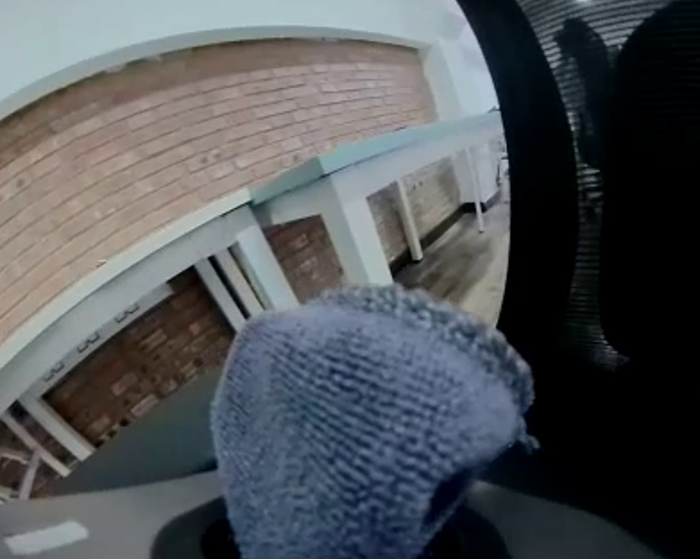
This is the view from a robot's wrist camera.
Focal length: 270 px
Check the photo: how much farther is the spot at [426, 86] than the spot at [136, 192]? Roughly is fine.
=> about 1109mm
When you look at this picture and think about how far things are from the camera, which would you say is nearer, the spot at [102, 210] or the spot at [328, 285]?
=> the spot at [102, 210]
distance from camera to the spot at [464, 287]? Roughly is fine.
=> about 1336mm
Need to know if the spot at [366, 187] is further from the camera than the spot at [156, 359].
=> no
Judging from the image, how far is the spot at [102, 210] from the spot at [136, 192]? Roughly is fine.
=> about 135mm
